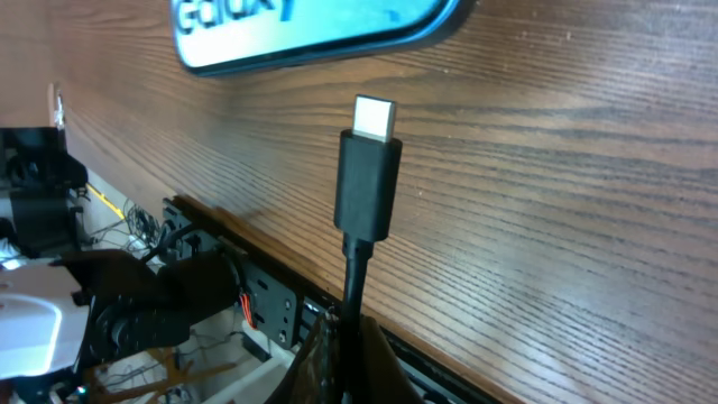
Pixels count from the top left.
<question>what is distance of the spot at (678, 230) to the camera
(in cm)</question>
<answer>About 18.0cm</answer>
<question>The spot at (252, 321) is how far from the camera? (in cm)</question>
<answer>About 36.9cm</answer>
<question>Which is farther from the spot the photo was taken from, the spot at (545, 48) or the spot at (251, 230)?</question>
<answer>The spot at (251, 230)</answer>
